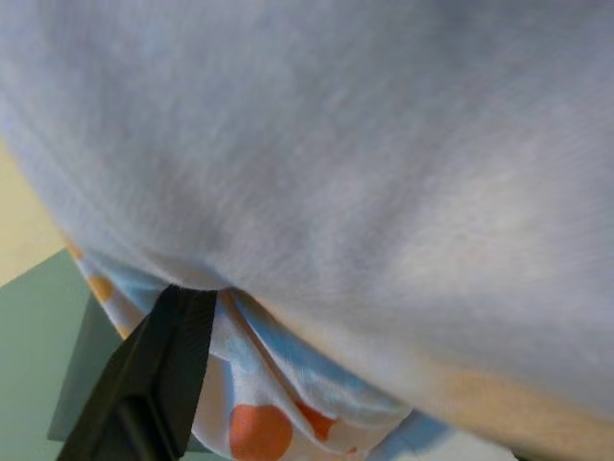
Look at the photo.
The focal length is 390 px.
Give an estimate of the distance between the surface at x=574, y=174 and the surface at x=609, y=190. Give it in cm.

about 0.6 cm

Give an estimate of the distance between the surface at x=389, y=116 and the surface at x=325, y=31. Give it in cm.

about 1.9 cm

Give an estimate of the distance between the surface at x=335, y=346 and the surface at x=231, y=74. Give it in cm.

about 6.5 cm

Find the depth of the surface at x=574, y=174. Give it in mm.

about 74 mm

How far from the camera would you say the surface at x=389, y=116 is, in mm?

about 74 mm

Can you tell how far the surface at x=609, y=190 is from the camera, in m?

about 0.072 m

